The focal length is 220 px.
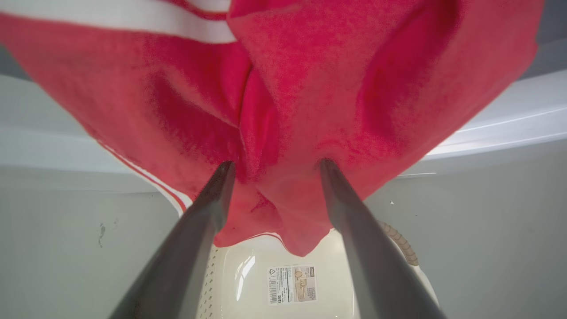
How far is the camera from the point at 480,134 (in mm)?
169

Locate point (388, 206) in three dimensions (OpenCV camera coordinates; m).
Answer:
(0.220, 0.111, 0.448)

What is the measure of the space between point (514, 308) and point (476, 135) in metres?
0.515

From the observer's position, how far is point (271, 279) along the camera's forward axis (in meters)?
0.388

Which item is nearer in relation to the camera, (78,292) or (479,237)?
(78,292)

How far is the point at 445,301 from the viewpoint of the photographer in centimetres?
40.5

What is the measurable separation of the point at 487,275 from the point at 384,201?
0.844 feet

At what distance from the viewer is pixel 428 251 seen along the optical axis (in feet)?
1.405

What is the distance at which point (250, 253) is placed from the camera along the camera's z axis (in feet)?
1.302

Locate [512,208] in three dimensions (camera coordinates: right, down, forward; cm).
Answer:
(51.8, 12.5, 46.2)

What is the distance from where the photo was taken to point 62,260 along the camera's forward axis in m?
0.361

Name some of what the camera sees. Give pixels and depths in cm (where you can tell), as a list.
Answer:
- basket (247, 283): 38.4 cm
- hanging red clothes (310, 88)

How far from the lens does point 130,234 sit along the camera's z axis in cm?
37.8

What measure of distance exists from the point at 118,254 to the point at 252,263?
0.234 metres

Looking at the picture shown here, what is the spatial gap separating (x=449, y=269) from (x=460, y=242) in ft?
0.200

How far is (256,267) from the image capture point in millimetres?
392
